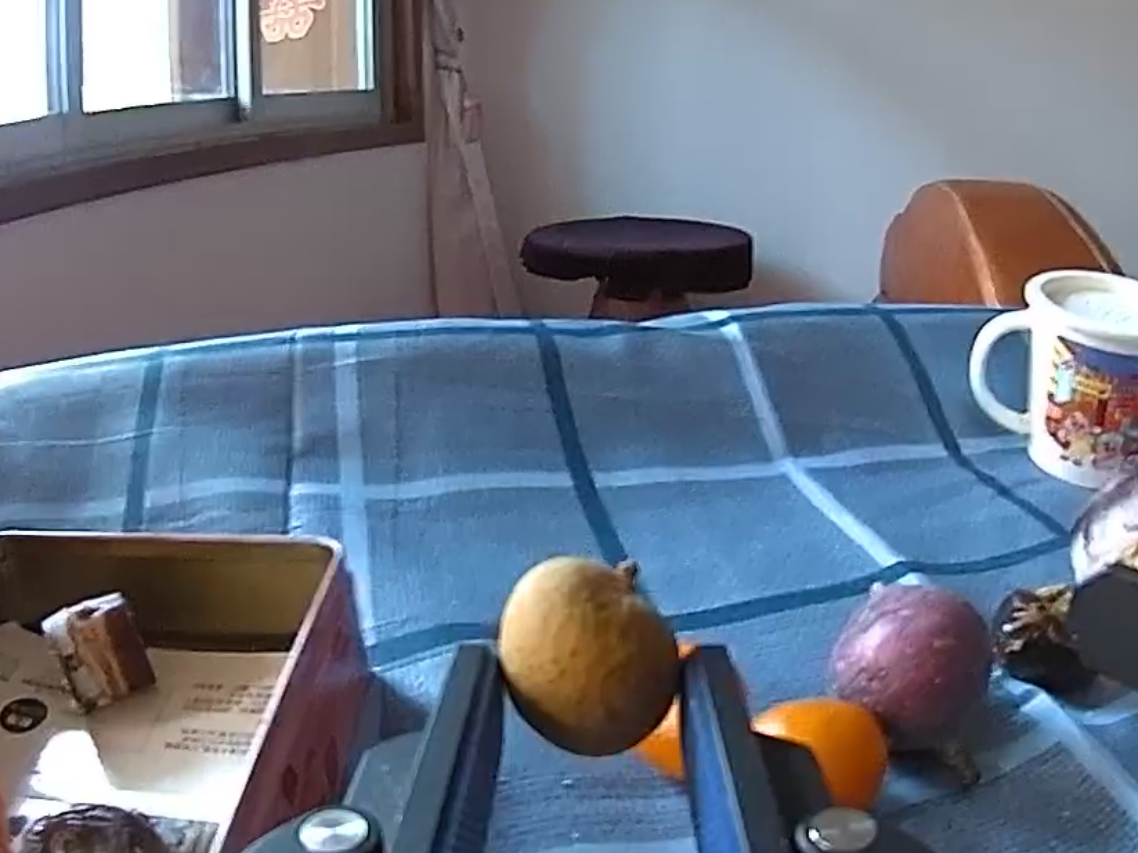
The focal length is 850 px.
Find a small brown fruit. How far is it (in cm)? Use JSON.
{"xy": [593, 668], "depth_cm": 11.0}
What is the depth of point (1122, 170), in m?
2.074
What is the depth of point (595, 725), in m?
0.110
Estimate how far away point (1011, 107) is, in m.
2.108
